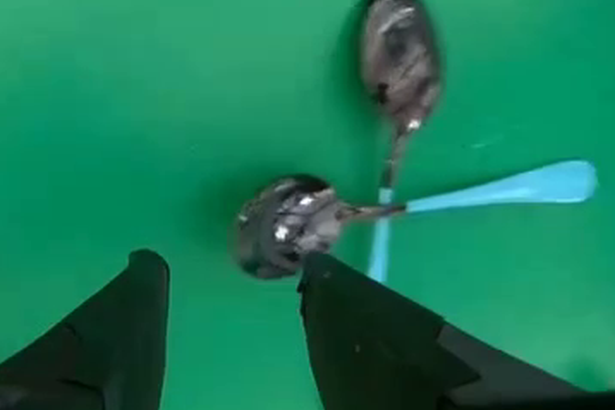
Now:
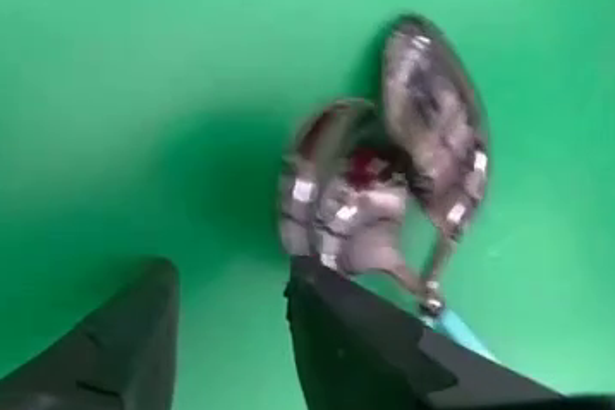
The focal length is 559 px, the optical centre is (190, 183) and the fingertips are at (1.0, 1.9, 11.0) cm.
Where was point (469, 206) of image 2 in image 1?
[423, 114]
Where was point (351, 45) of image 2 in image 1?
[332, 29]
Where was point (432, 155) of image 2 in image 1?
[396, 82]
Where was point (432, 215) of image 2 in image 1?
[394, 123]
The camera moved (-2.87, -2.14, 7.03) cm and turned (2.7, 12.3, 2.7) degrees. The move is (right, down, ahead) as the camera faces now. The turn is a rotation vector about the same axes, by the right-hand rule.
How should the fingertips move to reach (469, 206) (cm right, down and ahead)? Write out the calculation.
In image 1: (423, 114)
Lens distortion: small
Without the rotation = (423, 114) rotated by (-2.7, -12.3, -2.7) degrees = (289, 137)
Disparity in x = 289 - 469 = -180 px
Pixels from centre = 289 - 190 = 99 px
Depth = (focal length * move right - pixels from centre * move ahead) / disparity = (559 * (-2.87) - 99 * 7.03) / (-180) = (-1604.33 - 695.97) / (-180) = -2300.3 / (-180) = 12.8 cm
Right of the camera = (x - centre x) * depth / focal length = (469 - 190) * 12.8 / 559 = 6.4 cm
Down from the camera = (y - centre y) * depth / focal length = (206 - 183) * 12.8 / 559 = 0.5 cm
Offset = (right, down, depth) - fingertips = (6.4, 0.5, 12.8) - (1.0, 1.9, 11.0) = (5.4, -1.4, 1.8) cm
Between the fingers? no
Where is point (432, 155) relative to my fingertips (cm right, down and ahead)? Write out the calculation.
In image 1: (396, 82)
Lens distortion: small
Without the rotation = (396, 82) rotated by (-2.7, -12.3, -2.7) degrees = (263, 107)
Disparity in x = 263 - 432 = -169 px
Pixels from centre = 263 - 190 = 73 px
Depth = (focal length * move right - pixels from centre * move ahead) / disparity = (559 * (-2.87) - 73 * 7.03) / (-169) = (-1604.33 - 513.19) / (-169) = -2117.52 / (-169) = 12.5 cm
Right of the camera = (x - centre x) * depth / focal length = (432 - 190) * 12.5 / 559 = 5.4 cm
Down from the camera = (y - centre y) * depth / focal length = (155 - 183) * 12.5 / 559 = -0.6 cm
Offset = (right, down, depth) - fingertips = (5.4, -0.6, 12.5) - (1.0, 1.9, 11.0) = (4.4, -2.5, 1.5) cm
Between the fingers? no
